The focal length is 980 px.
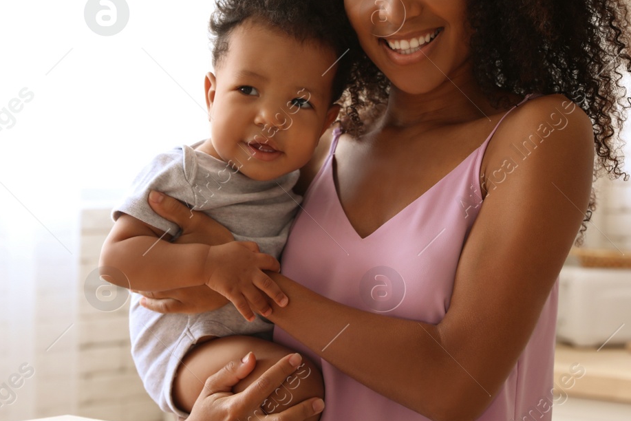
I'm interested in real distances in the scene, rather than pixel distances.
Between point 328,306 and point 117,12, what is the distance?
82.5 inches

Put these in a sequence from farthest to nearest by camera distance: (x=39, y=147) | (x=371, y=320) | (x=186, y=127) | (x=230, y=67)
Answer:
(x=186, y=127)
(x=39, y=147)
(x=230, y=67)
(x=371, y=320)

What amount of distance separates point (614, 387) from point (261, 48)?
65.4 inches

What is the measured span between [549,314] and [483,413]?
22 centimetres

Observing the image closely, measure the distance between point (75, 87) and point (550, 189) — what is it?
206 cm

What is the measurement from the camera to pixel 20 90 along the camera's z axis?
2829mm

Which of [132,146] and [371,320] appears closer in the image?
[371,320]

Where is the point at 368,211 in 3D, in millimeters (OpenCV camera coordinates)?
(80, 1, 1509)

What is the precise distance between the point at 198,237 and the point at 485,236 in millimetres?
431

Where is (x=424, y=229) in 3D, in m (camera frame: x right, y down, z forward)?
(0.15, 0.03, 1.40)

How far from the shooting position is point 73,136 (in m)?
3.02

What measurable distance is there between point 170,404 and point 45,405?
158 cm

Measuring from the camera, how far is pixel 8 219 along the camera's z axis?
2.86 metres

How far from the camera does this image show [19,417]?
2.87 metres

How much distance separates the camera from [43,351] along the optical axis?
295 centimetres

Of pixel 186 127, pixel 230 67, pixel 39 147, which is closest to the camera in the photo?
pixel 230 67

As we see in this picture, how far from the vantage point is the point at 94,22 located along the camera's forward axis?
3069mm

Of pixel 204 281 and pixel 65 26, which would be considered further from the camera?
pixel 65 26

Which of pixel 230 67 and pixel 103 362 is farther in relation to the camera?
pixel 103 362

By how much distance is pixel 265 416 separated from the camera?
1341 mm

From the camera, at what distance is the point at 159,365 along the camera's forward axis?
154cm

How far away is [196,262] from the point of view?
4.52ft

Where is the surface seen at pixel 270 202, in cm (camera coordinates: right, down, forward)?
(-7, -1, 159)
